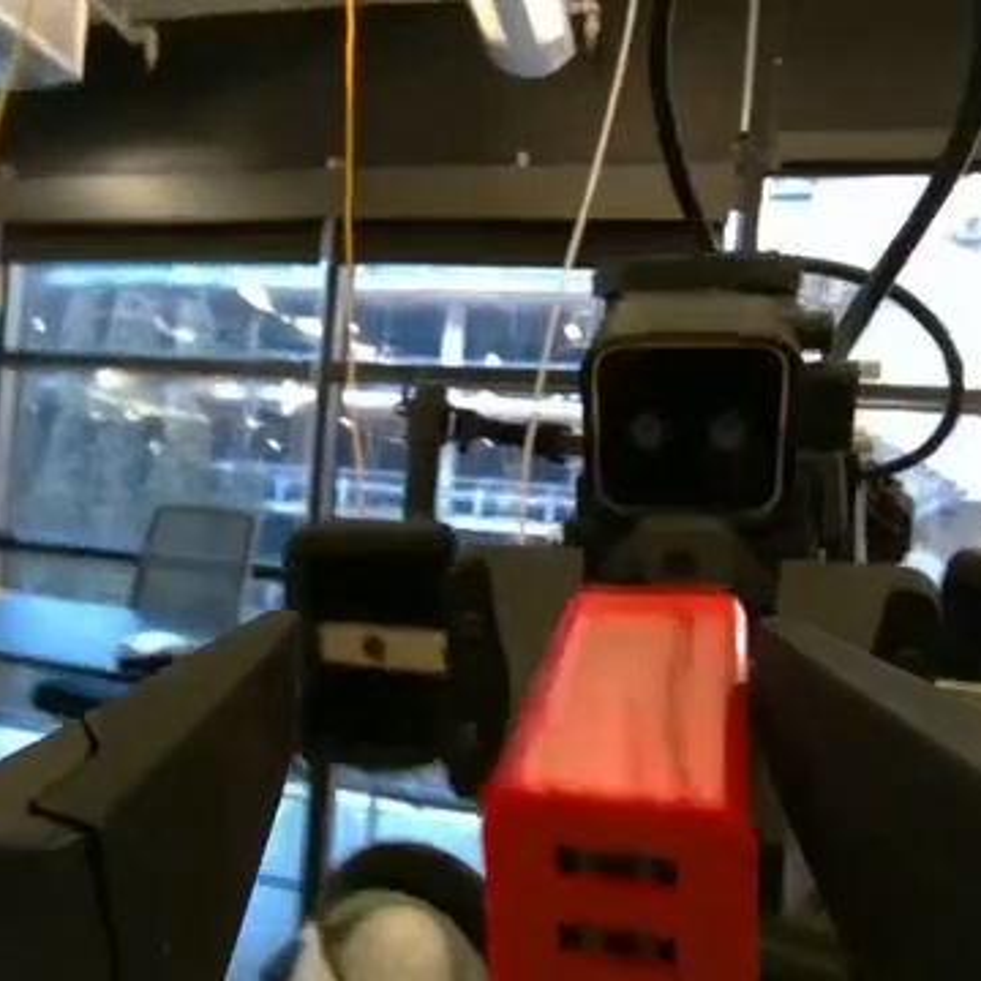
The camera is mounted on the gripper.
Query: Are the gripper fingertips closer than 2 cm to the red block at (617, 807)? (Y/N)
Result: N
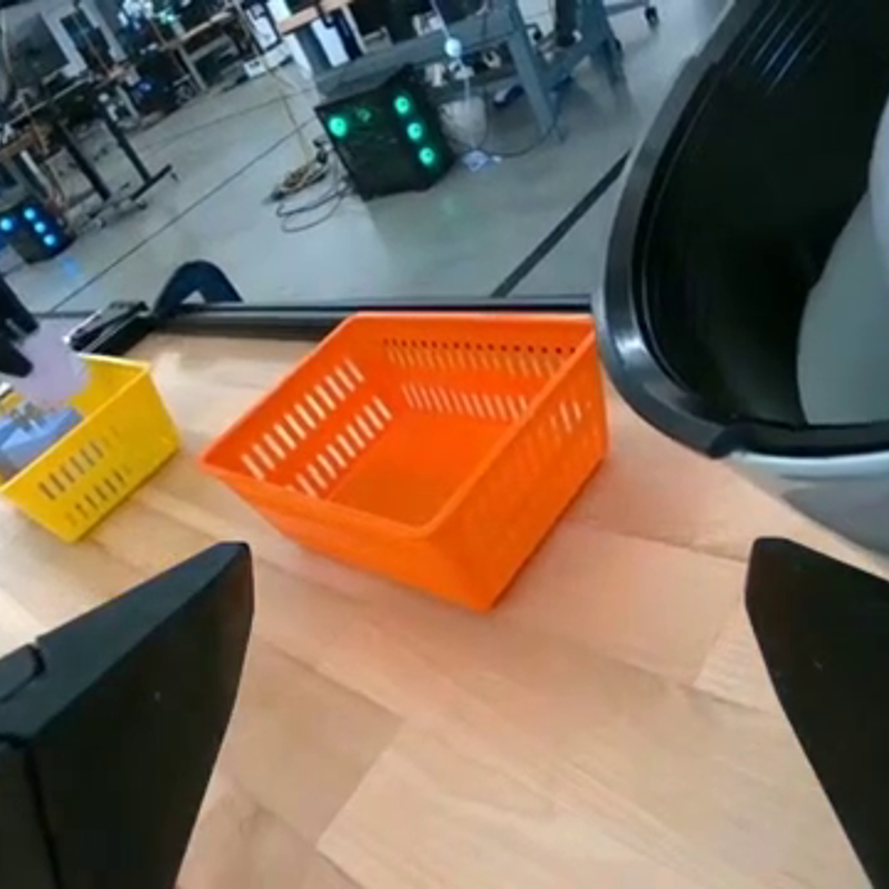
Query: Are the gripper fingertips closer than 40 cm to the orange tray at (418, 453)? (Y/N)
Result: Y
